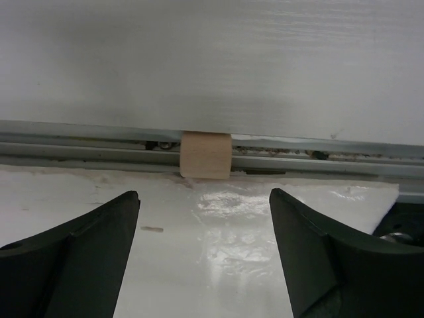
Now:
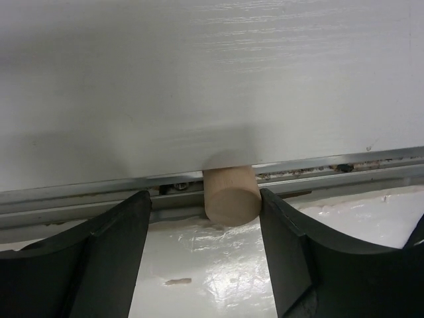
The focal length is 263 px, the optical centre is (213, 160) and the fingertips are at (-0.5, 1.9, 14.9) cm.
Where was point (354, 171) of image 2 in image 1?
[329, 160]
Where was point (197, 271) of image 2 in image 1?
[168, 223]
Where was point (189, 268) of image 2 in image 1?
[161, 218]
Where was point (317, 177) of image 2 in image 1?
[291, 159]
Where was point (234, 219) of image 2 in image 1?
[206, 182]
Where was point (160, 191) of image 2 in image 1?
[146, 146]
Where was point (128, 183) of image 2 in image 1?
[118, 133]
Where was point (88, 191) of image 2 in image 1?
[83, 133]
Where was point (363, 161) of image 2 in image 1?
[340, 152]
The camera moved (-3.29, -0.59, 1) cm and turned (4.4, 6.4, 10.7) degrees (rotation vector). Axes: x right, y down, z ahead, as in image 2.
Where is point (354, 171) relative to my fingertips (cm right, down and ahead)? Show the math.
Same point in image 1: (329, 160)
Lens distortion: small
Corrected for the turn = (329, 160) rotated by (-4.4, -6.4, -10.7) degrees = (295, 162)
Shift in x = 295 - 354 = -59 px
Pixels from centre = 295 - 213 = 82 px
Depth = (focal length * move right - pixels from centre * move ahead) / shift = (263 * (-3.29) - 82 * 1) / (-59) = (-865.27 - 82) / (-59) = -947.27 / (-59) = 16.1 cm
Right of the camera ~ 8.8 cm
Down from the camera ~ 0.7 cm
From the fingertips = (right, down, depth) - fingertips = (8.8, 0.7, 16.1) - (-0.5, 1.9, 14.9) = (9.3, -1.2, 1.2) cm
If I closed now, would that point be between the fingertips? no
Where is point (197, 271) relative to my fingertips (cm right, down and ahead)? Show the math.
Same point in image 1: (168, 223)
Lens distortion: small
Corrected for the turn = (168, 223) rotated by (-4.4, -6.4, -10.7) degrees = (151, 257)
Shift in x = 151 - 197 = -46 px
Pixels from centre = 151 - 213 = -62 px
Depth = (focal length * move right - pixels from centre * move ahead) / shift = (263 * (-3.29) - (-62) * 1) / (-46) = (-865.27 - (-62)) / (-46) = -803.27 / (-46) = 17.5 cm
Right of the camera = (x - centre x) * depth / focal length = (197 - 213) * 17.5 / 263 = -1.1 cm
Down from the camera = (y - centre y) * depth / focal length = (271 - 160) * 17.5 / 263 = 7.4 cm
From the fingertips = (right, down, depth) - fingertips = (-1.1, 7.4, 17.5) - (-0.5, 1.9, 14.9) = (-0.6, 5.5, 2.6) cm
If I closed now, would that point be between the fingertips? no
